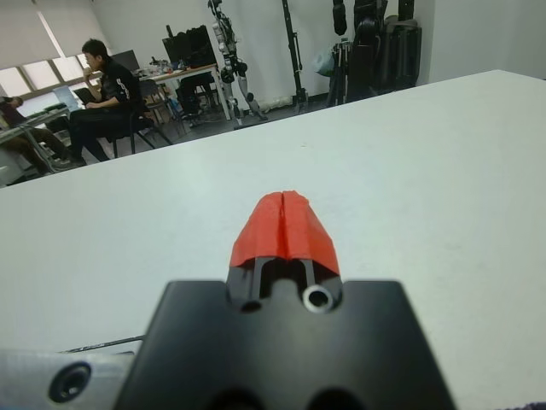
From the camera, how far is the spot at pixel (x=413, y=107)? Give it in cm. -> The depth is 52.2cm.
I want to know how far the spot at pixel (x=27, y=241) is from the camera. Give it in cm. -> Depth: 38.3cm.
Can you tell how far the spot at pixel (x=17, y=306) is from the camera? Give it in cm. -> That's 26.5cm.
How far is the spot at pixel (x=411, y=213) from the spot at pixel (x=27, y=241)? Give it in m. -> 0.538m or so.
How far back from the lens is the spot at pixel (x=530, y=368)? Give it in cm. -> Its depth is about 13.6cm.
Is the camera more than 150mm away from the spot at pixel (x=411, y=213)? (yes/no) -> yes
